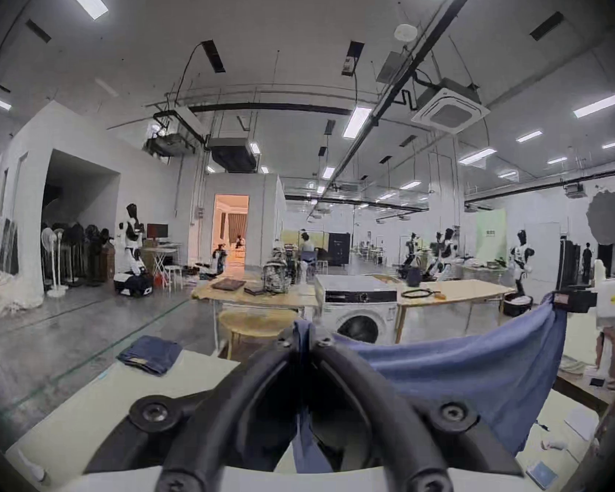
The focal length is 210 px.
Need the closer of pixel x=142, y=183 and pixel x=191, y=143 to the camera.
Pixel x=142, y=183.

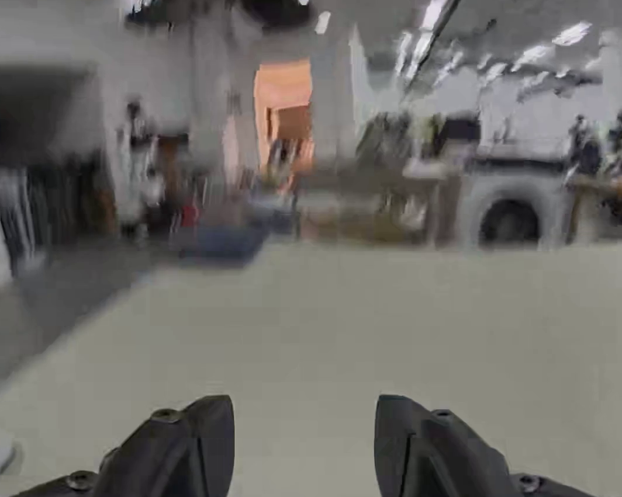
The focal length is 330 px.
Need the closer of pixel x=213, y=248 and pixel x=322, y=98 to the camera.
Pixel x=213, y=248.

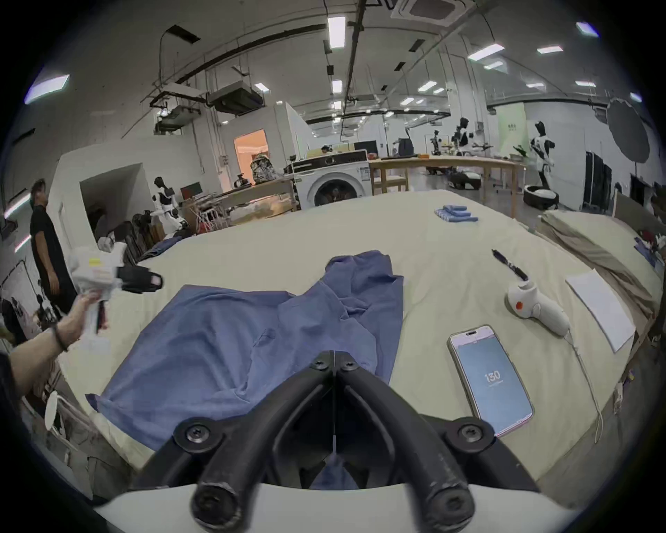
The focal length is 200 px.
Need the closer of pixel x=438, y=405 and pixel x=478, y=340 to the camera.
Pixel x=438, y=405.

